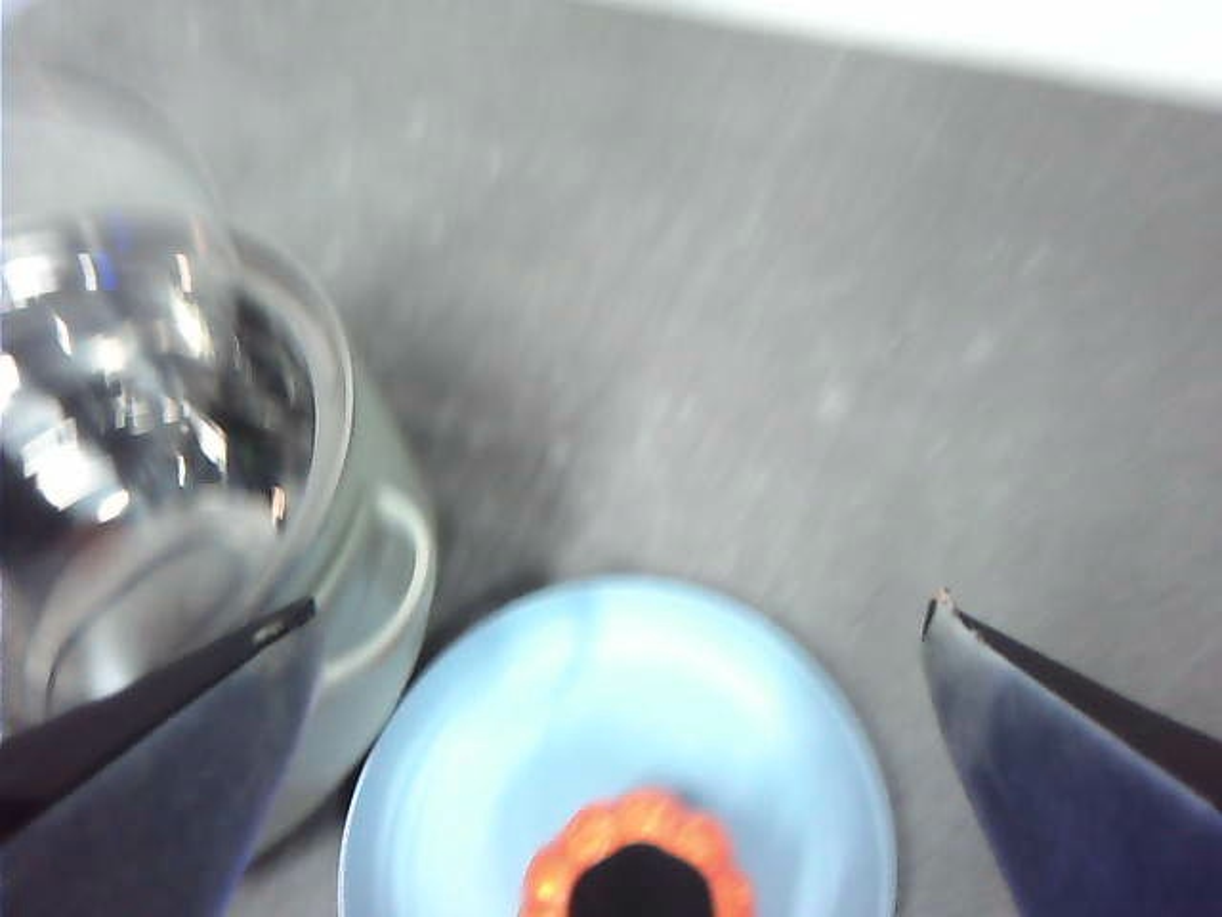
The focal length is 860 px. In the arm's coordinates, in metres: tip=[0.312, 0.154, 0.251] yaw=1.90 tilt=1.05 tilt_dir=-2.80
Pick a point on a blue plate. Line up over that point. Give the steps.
Blue plate: at (611, 705)
Spot straight below the gripper: (633, 894)
Offset right in the picture ≈ -0.009 m
Offset up in the picture ≈ 0.083 m
Picture right, in the arm's axes = (cos(yaw), sin(yaw)) = (cos(1.90), sin(1.90)) = (-0.323, 0.946)
Picture up, in the arm's axes = (-sin(yaw), cos(yaw)) = (-0.946, -0.323)
Move = offset right · picture right + offset up · picture up = -0.009 · (-0.323, 0.946) + 0.083 · (-0.946, -0.323) = (-0.076, -0.035) m
Goal = tip + move = (0.312, 0.154) + (-0.076, -0.035) = (0.236, 0.119) m
Distance to move = √((-0.076)² + (-0.035)²) = 0.084 m
Lined up before moving (within 0.02 m)? 0.084 ≥ 0.02, so no
